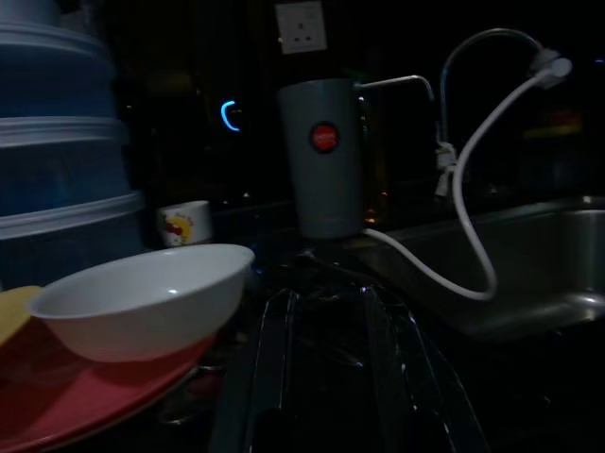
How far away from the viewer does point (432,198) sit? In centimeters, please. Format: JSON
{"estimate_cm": 75.4}
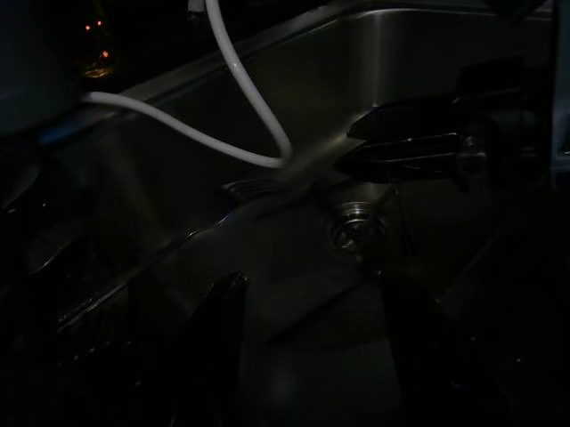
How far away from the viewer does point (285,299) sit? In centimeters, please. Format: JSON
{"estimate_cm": 42.1}
